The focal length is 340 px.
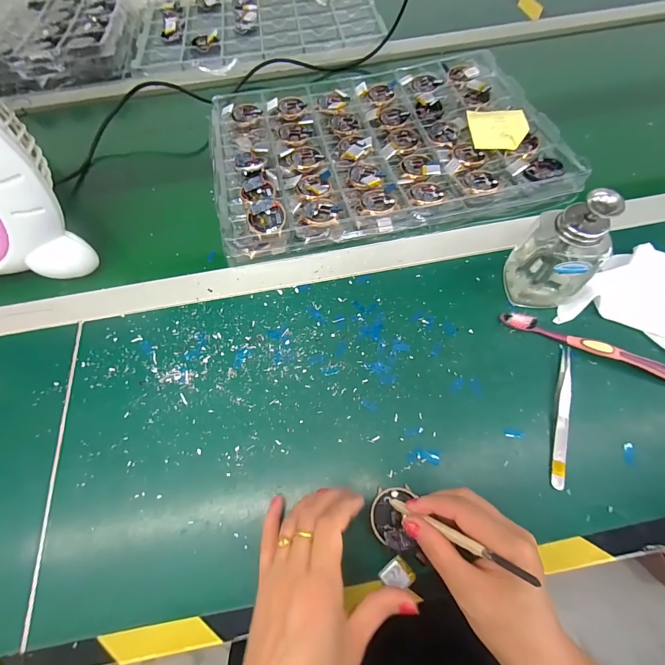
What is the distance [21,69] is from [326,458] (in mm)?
781

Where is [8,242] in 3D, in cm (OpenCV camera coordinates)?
(-33.5, -9.3, 35.3)

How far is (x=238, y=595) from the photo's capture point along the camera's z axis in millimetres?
261

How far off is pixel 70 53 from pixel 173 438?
26.69 inches

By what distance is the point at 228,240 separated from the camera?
1.208 feet

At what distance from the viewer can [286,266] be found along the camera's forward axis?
39.7 centimetres

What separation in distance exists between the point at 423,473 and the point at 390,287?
0.633 feet

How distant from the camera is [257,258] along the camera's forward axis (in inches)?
15.85

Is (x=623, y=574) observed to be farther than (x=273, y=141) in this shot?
Yes

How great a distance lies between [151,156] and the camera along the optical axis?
0.557m

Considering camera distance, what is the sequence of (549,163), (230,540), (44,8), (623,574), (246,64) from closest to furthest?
(230,540)
(549,163)
(246,64)
(44,8)
(623,574)

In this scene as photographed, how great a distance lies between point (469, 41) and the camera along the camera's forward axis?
2.046 feet

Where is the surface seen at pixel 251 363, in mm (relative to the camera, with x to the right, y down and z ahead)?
(-83, 32, 347)

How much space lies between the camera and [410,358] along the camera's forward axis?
0.342 m

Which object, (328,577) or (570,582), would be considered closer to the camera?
(328,577)

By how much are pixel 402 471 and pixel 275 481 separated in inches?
4.37

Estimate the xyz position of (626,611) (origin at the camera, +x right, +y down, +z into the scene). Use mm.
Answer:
(704, 669, 818)

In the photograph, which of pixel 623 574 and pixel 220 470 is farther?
pixel 623 574

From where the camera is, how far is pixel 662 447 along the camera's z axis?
295 millimetres

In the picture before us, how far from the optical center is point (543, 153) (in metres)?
0.419

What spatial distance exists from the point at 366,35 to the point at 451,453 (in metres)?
0.690

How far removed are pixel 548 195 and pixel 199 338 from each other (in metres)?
0.447

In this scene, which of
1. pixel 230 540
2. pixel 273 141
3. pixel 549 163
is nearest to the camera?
pixel 230 540
